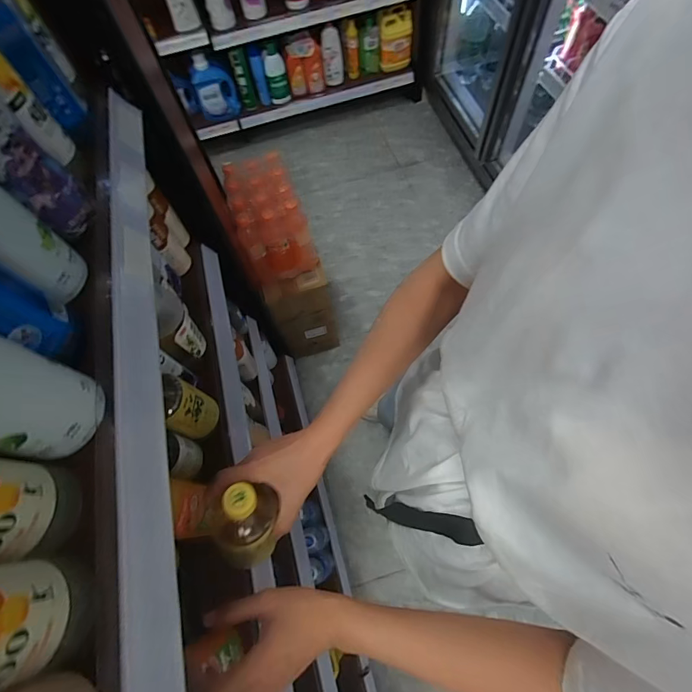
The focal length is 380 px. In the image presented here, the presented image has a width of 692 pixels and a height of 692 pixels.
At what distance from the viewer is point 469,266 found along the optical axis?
0.32 meters

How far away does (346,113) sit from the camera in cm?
211.3

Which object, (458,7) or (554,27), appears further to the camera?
(458,7)

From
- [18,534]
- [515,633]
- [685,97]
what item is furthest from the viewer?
[515,633]

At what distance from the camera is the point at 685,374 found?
16.3 centimetres

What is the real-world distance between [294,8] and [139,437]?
6.961 feet

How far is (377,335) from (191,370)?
1.176 feet

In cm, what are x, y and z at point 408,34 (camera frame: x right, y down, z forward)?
(30.8, -154.3, 187.3)

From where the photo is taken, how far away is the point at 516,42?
1.25m

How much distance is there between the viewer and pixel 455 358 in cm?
30.1

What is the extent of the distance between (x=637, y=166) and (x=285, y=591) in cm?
41.2

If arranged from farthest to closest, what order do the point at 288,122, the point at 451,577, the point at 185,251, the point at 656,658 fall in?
the point at 288,122 > the point at 185,251 > the point at 451,577 > the point at 656,658

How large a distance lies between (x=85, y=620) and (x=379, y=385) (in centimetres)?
29.2

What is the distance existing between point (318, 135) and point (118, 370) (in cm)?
218.5

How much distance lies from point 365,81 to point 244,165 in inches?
57.05

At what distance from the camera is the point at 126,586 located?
268 mm

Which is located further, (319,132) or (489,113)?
(319,132)

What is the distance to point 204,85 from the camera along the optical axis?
1819 millimetres

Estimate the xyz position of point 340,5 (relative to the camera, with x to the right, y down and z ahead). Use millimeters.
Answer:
(-26, -1546, 1713)

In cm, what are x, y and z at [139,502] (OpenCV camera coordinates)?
(-16.2, 12.3, 29.6)

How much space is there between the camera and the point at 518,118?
1.50m

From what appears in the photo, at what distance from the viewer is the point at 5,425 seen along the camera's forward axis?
0.23 metres

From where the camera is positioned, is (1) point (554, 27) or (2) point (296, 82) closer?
(1) point (554, 27)
